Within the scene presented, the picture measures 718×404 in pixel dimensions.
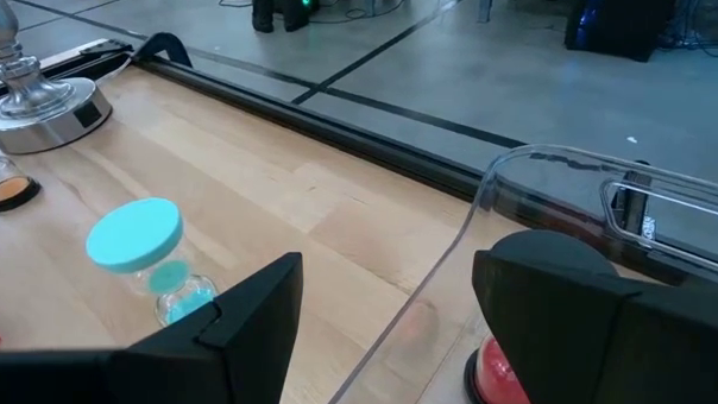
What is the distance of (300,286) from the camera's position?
0.343ft

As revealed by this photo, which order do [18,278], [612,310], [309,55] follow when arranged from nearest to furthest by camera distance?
[612,310] < [18,278] < [309,55]

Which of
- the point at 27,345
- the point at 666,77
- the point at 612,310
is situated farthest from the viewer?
the point at 666,77

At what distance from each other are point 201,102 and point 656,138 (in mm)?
1924

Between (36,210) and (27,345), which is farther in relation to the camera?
(36,210)

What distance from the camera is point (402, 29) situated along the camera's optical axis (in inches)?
114.24

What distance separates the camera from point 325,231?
12.07 inches

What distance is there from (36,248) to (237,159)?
0.608ft

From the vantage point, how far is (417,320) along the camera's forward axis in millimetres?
242

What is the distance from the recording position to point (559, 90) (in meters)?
2.043

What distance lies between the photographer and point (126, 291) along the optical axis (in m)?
0.281

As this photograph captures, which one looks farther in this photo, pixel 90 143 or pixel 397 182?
pixel 90 143

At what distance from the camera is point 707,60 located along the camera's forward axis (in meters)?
2.121

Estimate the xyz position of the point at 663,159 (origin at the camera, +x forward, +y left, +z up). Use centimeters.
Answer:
(158.0, -124.9, 17.3)

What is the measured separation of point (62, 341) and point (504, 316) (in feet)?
0.967

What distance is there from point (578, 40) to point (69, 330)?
2.805m

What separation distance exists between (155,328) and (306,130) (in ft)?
0.767

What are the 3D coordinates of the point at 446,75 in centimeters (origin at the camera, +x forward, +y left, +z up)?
(229.0, -51.5, 74.7)

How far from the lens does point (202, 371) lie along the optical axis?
0.051 meters

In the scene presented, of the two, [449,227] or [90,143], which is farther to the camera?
[90,143]

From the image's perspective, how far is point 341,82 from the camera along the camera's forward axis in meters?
2.359

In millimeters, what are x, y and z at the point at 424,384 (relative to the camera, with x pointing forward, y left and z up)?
(214, -37, -101)

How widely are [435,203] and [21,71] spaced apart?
0.473 m
